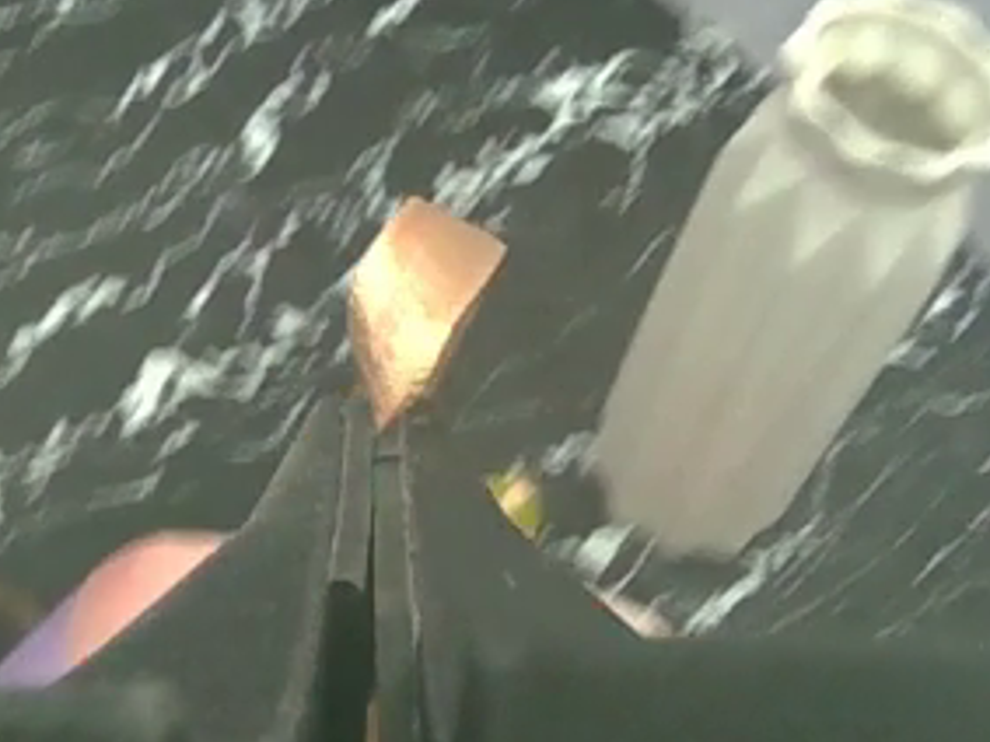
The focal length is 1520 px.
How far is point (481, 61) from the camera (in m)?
0.749
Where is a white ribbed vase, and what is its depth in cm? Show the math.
Pixel: (834, 208)
Edge pixels: (693, 207), (906, 328)
Size in the image = √((906 - 693)² + (328 - 207)²) = 245 px
Real size ≈ 7.5 cm
Distance = focal length × real size / size in the image = 1520 × 7.5 / 245 = 46.5 cm
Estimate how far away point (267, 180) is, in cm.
69.0
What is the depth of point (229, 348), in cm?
63.5
